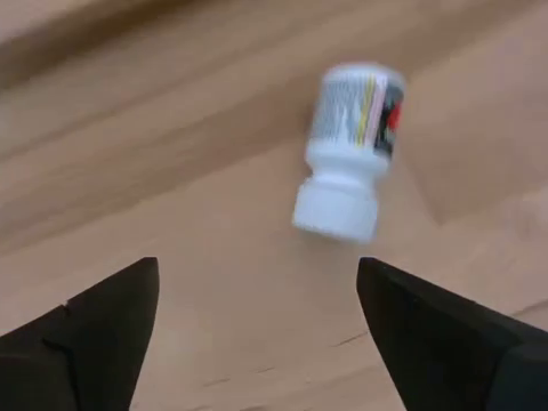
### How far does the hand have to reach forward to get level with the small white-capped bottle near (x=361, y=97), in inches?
~2.4 in

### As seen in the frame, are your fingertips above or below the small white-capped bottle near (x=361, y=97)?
Below

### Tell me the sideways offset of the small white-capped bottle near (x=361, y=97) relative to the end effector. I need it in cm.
Right by 4.4 cm

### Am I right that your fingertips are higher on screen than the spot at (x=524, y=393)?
Yes

